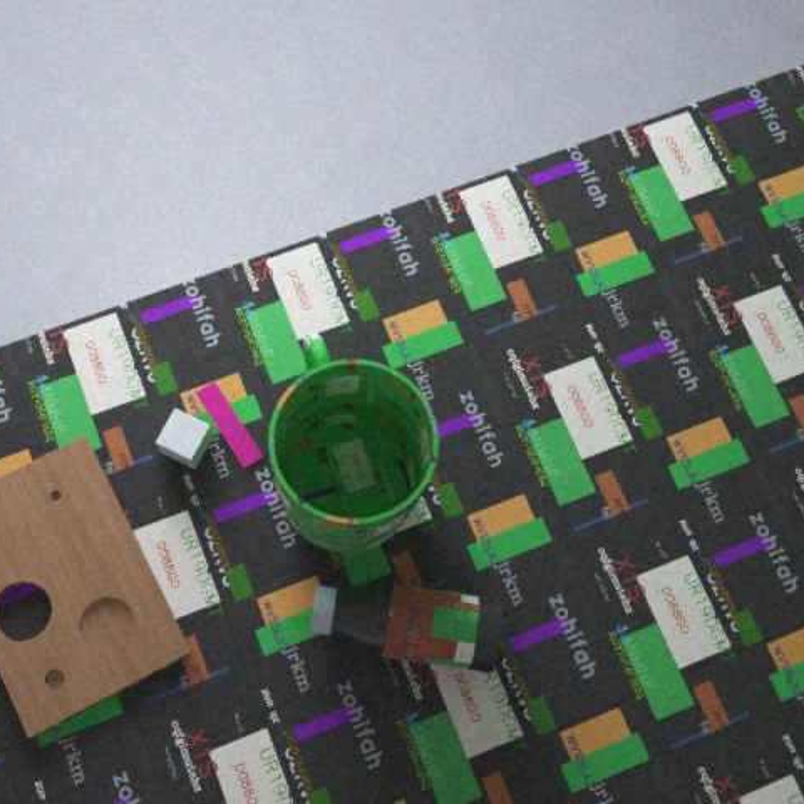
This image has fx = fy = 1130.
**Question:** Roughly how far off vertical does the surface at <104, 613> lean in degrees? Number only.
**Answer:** 90

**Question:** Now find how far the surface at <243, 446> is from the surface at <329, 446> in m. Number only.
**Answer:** 0.059

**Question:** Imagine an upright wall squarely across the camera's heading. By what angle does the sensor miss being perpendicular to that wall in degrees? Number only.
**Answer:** 17

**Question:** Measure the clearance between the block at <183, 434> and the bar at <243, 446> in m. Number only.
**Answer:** 0.005

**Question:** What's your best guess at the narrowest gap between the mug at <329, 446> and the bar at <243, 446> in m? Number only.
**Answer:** 0.015

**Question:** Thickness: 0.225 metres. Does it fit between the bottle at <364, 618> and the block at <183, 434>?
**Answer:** No.

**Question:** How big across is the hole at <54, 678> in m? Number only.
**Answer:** 0.012

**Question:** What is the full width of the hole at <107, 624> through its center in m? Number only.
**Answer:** 0.035

